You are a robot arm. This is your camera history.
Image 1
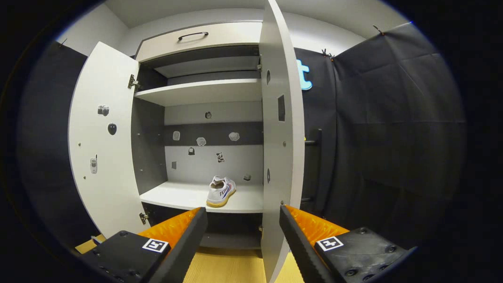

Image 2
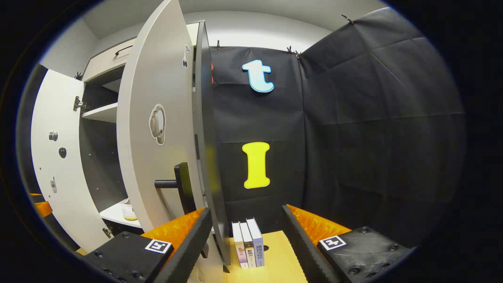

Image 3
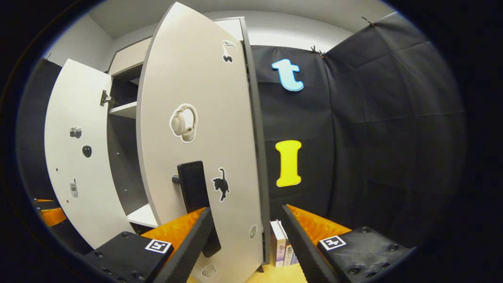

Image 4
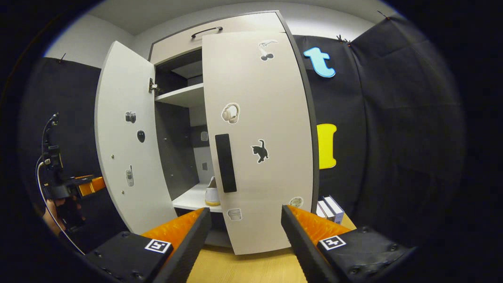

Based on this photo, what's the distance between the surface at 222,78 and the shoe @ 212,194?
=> Roughly 41.3 centimeters.
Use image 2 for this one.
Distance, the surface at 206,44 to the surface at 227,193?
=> Looks like 86.5 centimeters.
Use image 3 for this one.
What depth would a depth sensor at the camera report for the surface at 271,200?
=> It's about 87.0 centimeters away.
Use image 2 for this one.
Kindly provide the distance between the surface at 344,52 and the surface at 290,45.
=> Around 60.8 centimeters, point to point.
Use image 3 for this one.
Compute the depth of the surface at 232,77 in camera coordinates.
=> It's about 28.5 centimeters away.
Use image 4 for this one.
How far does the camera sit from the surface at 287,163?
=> The surface at 287,163 sits about 36.6 centimeters away.
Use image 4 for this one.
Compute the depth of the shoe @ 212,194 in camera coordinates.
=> Close to 47.5 centimeters.
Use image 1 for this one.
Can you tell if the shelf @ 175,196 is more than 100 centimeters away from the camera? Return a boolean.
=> false
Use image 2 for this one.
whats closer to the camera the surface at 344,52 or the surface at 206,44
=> The surface at 206,44 is closest.
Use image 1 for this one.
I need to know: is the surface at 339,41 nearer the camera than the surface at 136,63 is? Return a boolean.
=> false
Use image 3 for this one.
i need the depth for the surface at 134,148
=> Looks like 51.1 centimeters.
